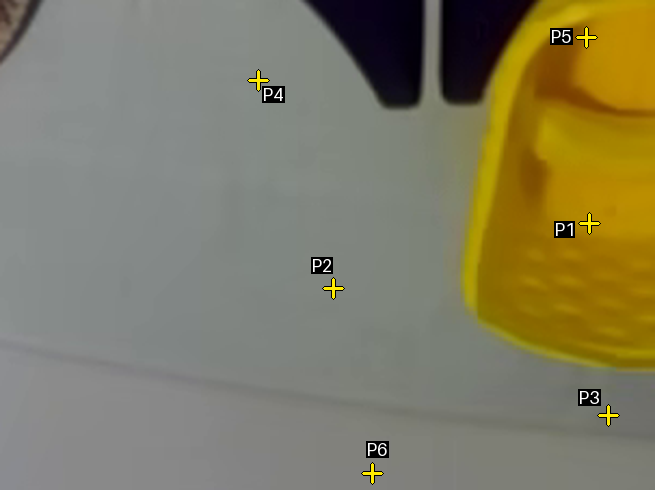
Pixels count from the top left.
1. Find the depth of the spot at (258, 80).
20.1 in from the camera.
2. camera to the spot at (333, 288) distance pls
The spot at (333, 288) sits about 23.8 in away.
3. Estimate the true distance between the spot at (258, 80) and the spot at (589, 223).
That's roughly 9.1 in.
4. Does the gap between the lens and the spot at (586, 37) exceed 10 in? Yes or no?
yes
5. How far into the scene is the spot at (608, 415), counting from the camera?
It's roughly 26.2 in from the lens.
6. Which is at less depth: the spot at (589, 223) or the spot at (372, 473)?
The spot at (589, 223), by the look of it.
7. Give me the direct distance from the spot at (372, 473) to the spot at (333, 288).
About 6.2 in.
